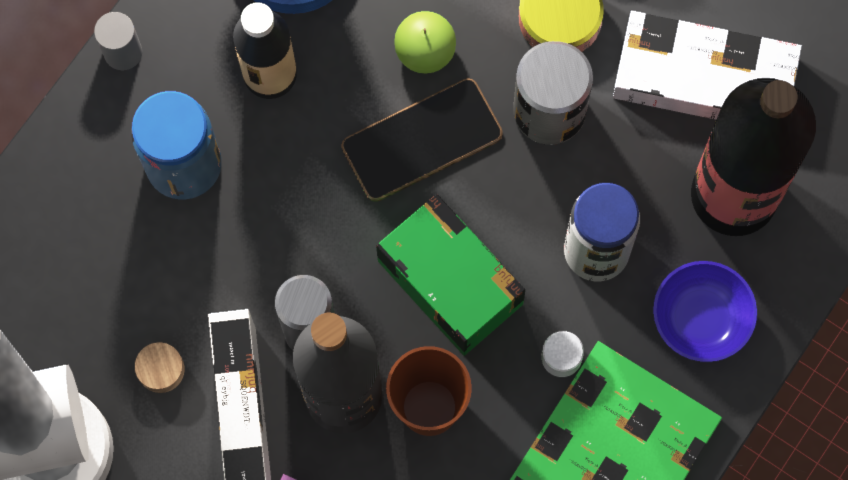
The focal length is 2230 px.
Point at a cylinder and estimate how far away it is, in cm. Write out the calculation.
Location: (118, 40)
Opposite edges: (101, 48), (136, 33)
Size in the image = √((136 - 101)² + (48 - 33)²) = 38 px
Physical size ≈ 3.8 cm
Distance from the camera = focal length × physical size / size in the image = 2230 × 3.8 / 38 = 223.0 cm
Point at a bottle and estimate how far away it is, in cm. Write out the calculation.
Location: (338, 373)
Opposite edges: (300, 385), (377, 359)
Size in the image = √((377 - 300)² + (385 - 359)²) = 81 px
Physical size ≈ 7.3 cm
Distance from the camera = focal length × physical size / size in the image = 2230 × 7.3 / 81 = 201.0 cm
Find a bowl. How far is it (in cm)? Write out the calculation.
Location: (705, 311)
Opposite edges: (654, 311), (756, 311)
Size in the image = 756 - 654 = 102 px
Physical size ≈ 9.9 cm
Distance from the camera = focal length × physical size / size in the image = 2230 × 9.9 / 102 = 216.4 cm
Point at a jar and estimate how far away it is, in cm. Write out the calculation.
Location: (176, 145)
Opposite edges: (139, 157), (213, 133)
Size in the image = √((213 - 139)² + (157 - 133)²) = 78 px
Physical size ≈ 7.5 cm
Distance from the camera = focal length × physical size / size in the image = 2230 × 7.5 / 78 = 214.4 cm
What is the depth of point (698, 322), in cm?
219.7
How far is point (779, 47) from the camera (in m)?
2.23
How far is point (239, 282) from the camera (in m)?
2.22
